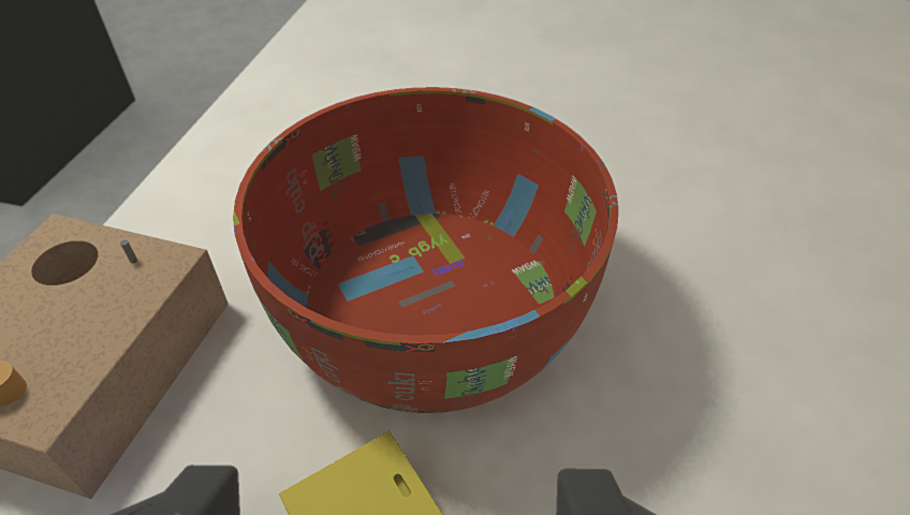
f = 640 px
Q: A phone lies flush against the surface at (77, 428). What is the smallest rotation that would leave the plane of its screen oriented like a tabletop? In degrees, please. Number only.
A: 90
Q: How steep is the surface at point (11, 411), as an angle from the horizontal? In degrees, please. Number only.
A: 0
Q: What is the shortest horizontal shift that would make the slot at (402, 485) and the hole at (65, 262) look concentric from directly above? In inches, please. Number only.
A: 9.0
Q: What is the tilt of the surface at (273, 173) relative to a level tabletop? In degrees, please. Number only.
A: 89
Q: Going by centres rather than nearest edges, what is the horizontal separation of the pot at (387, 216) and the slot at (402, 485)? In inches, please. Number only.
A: 5.1
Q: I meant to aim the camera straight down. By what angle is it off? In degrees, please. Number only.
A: 44
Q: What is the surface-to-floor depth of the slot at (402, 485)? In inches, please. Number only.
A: 0.2
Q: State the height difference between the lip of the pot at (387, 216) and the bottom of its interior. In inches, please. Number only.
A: 3.4
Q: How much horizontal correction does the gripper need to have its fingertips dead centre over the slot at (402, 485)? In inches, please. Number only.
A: 3.2
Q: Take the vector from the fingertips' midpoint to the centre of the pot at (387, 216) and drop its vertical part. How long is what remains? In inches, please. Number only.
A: 8.3
